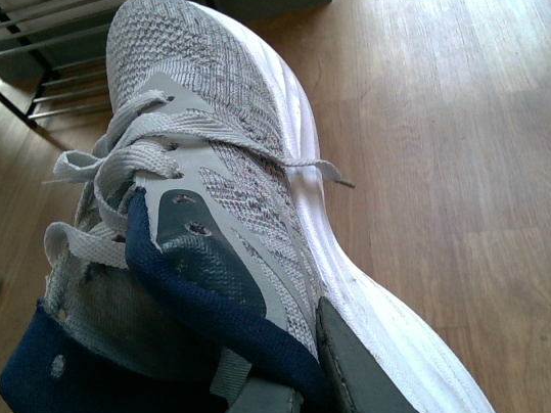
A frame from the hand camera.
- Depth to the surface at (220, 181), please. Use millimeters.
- Approximately 104 mm
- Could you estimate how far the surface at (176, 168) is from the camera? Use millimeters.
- Approximately 105 mm
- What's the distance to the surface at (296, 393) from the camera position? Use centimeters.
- Approximately 6.5 cm
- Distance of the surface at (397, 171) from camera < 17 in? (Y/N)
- N
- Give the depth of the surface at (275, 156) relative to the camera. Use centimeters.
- Approximately 14.0 cm
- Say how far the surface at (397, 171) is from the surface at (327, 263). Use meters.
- Approximately 0.541 m
